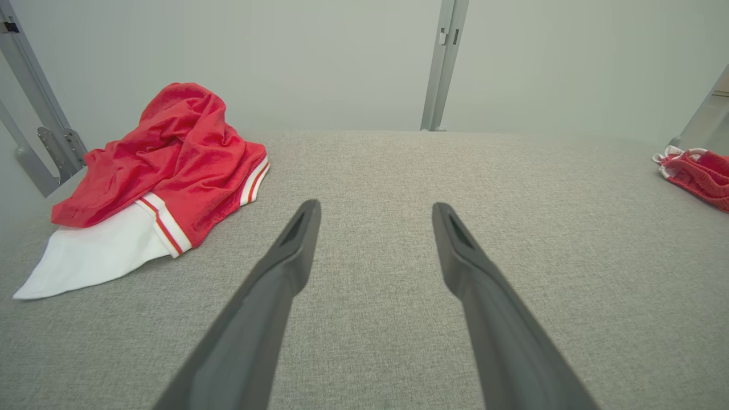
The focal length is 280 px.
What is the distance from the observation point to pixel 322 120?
0.745 meters

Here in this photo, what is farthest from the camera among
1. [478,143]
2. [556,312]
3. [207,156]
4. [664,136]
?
[664,136]

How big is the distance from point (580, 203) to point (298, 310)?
0.326 metres

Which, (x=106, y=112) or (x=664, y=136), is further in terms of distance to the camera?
(x=664, y=136)

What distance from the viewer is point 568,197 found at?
0.322m

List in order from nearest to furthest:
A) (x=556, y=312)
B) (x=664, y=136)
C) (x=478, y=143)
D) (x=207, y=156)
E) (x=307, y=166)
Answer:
(x=556, y=312) → (x=207, y=156) → (x=307, y=166) → (x=478, y=143) → (x=664, y=136)

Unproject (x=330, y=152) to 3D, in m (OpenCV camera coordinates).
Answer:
(-0.045, -0.059, 0.379)

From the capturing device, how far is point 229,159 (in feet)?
0.958

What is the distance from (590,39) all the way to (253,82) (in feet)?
2.856

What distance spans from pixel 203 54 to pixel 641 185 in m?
0.847

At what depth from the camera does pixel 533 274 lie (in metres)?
0.235

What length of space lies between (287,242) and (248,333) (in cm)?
2.7

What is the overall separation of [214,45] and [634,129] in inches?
49.76

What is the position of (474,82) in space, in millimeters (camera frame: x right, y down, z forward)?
(294, -302, 739)

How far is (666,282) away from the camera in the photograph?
0.237 meters

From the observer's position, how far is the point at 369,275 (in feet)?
0.735

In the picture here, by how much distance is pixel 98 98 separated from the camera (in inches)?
25.56

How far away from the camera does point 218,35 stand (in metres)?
0.606

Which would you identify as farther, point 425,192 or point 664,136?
point 664,136

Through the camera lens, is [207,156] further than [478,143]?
No

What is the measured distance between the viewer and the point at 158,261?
224 mm

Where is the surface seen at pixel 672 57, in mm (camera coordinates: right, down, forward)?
(896, -402, 752)

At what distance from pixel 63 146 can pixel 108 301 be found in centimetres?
76.7
